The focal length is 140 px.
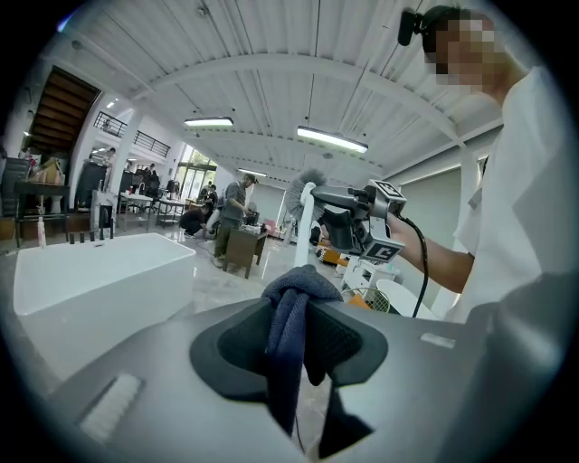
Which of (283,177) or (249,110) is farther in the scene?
(283,177)

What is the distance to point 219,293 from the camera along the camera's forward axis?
4.987 ft

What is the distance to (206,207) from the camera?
10.352 ft

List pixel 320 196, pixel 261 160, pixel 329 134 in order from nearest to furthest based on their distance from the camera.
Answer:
pixel 320 196, pixel 329 134, pixel 261 160

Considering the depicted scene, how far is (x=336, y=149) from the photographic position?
2750 mm

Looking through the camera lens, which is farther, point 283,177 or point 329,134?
point 283,177

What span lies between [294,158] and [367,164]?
2.05 meters

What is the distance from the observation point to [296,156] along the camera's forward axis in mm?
3669

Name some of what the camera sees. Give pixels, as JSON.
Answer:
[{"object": "dark blue cloth", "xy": [298, 288]}]

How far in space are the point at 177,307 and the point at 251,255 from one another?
123.3 centimetres

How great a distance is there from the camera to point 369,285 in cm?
198.4

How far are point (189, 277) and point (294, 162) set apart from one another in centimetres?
407.6

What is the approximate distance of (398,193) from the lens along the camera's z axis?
0.23m

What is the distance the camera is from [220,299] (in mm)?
1423

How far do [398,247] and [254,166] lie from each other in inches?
207.58

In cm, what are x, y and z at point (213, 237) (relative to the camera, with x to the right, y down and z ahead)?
(-211.9, 20.4, 347.8)

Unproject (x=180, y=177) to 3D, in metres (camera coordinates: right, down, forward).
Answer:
(-4.830, -2.321, 4.868)

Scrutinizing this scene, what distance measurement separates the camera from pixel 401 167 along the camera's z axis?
2.36m
